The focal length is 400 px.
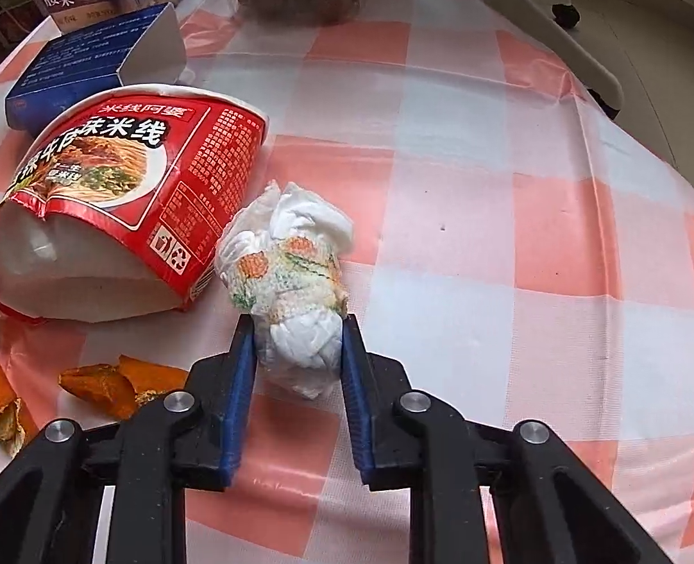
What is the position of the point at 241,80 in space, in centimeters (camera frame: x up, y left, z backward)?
(11.0, 5.6, -19.1)

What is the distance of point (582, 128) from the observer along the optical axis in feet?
0.548

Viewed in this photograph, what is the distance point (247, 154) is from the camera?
149mm

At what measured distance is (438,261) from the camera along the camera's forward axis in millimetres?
151

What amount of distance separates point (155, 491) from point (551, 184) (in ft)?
0.597

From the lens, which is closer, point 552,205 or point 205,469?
point 205,469

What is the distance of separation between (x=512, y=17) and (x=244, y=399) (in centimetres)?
63.1

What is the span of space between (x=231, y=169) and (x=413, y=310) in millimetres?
86

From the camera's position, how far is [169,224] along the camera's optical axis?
0.384 feet

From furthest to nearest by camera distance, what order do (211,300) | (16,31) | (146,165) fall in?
1. (16,31)
2. (211,300)
3. (146,165)

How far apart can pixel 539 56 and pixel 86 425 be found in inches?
11.93

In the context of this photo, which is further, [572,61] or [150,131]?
[572,61]

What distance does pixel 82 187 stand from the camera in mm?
101

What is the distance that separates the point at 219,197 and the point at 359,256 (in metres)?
0.058

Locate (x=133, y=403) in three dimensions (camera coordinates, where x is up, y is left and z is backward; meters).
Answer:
(-0.047, 0.076, -0.124)

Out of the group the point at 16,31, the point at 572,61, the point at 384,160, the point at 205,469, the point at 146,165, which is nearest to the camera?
the point at 205,469

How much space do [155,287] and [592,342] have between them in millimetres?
165

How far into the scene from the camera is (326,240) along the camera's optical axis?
126mm

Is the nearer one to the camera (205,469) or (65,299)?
(205,469)

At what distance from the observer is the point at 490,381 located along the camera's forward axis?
13.3cm

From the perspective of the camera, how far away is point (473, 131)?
0.173 m

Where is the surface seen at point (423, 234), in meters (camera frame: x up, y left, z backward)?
(0.018, -0.031, -0.155)

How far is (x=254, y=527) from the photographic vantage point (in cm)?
11.5
